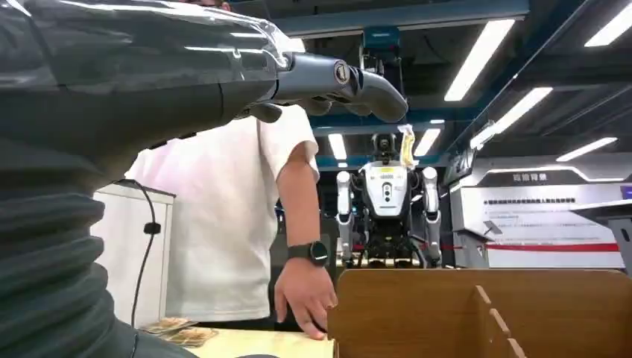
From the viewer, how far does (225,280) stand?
680 mm

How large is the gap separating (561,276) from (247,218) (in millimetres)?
586

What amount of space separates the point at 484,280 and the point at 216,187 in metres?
0.580

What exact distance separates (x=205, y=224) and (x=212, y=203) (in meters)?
0.048

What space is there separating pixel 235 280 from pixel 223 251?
6.7cm

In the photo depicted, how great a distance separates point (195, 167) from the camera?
0.696 meters

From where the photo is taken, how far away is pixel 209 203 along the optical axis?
2.264 feet

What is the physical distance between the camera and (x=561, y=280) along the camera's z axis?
212 millimetres

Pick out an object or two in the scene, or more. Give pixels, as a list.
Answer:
- box wall [484,314]

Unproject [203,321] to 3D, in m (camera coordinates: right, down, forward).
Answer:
(-0.230, 0.290, 0.661)

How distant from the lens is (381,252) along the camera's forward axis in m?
2.180

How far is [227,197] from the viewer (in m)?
0.697

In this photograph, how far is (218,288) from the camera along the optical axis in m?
0.675

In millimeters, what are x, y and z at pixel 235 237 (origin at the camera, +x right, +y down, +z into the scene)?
(-172, 122, 695)

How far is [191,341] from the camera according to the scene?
1.631 ft
